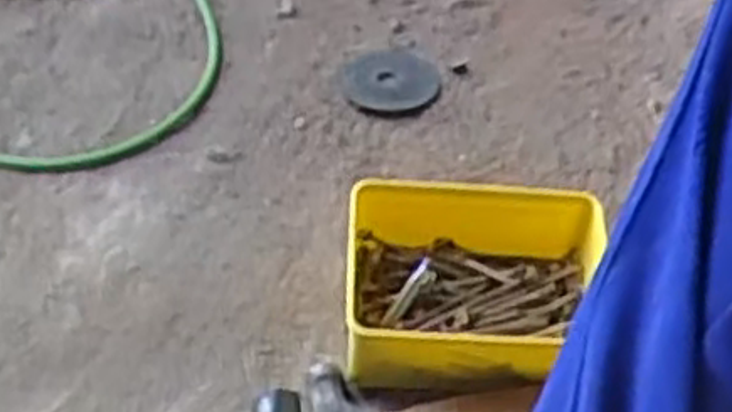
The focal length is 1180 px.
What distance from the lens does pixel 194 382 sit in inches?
28.25

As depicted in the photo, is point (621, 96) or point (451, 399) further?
point (621, 96)

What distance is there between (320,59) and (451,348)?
311 millimetres

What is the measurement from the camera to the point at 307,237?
0.79 m

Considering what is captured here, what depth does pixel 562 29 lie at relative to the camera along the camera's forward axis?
3.059 ft

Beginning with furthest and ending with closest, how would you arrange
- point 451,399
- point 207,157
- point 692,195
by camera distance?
point 207,157 > point 451,399 > point 692,195

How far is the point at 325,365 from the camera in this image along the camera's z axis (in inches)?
28.33

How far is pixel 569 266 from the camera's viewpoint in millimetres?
734

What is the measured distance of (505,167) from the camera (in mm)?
839

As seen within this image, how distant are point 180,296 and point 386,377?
0.482 ft

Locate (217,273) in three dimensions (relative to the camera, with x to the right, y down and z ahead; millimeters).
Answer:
(-95, 44, 768)

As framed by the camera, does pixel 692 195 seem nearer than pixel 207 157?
Yes

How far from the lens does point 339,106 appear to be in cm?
86.4

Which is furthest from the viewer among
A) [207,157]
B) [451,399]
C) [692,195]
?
[207,157]

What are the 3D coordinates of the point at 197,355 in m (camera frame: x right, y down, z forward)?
(-0.103, 0.092, 0.729)

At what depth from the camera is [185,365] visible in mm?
725

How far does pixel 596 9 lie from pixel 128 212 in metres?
0.42

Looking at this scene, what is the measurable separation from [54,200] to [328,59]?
0.23 m

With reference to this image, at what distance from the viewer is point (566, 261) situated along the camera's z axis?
0.74 meters

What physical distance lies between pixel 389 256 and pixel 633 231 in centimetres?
28.1

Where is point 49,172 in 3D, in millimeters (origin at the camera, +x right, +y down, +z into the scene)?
(-219, -23, 833)

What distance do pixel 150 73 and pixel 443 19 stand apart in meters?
0.23

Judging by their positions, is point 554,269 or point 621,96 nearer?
point 554,269
